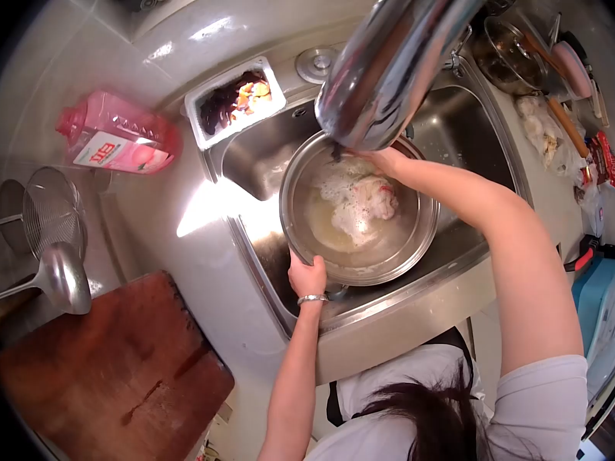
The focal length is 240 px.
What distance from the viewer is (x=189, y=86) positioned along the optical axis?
1.004 feet

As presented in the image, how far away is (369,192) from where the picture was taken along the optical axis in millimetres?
552

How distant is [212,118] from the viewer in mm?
330

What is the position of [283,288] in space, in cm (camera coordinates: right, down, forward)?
(-4.8, 11.4, 45.9)

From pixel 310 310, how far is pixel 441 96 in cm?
54.1

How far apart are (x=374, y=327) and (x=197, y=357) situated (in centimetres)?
32.2

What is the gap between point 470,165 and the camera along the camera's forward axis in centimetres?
50.5

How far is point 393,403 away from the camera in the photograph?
0.507ft

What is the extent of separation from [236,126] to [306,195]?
26.7cm

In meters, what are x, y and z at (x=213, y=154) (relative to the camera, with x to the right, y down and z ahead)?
(-0.175, -0.139, 0.398)

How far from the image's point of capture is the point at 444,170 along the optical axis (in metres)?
0.27

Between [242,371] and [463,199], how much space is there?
478 mm

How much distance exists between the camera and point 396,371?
355 millimetres

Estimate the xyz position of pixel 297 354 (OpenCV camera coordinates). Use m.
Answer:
(-0.018, 0.195, 0.337)

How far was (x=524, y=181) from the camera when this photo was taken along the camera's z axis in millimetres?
340

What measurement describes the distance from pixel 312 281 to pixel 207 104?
352 millimetres

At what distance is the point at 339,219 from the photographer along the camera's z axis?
561 millimetres
